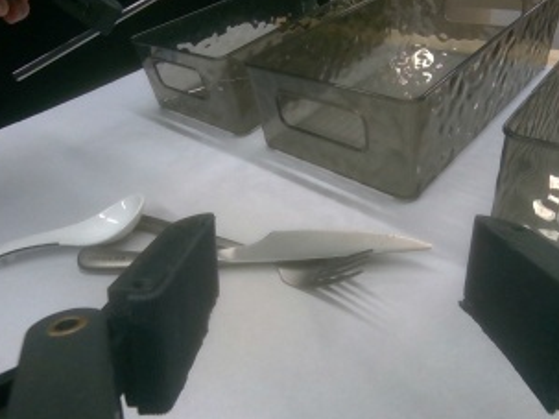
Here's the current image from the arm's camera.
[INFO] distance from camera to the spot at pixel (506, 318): 8.5 cm.
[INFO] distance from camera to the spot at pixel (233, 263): 26.0 cm.
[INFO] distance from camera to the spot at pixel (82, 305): 25.7 cm.
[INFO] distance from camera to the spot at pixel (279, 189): 31.1 cm.
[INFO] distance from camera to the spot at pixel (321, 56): 37.5 cm.
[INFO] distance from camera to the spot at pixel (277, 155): 34.7 cm.
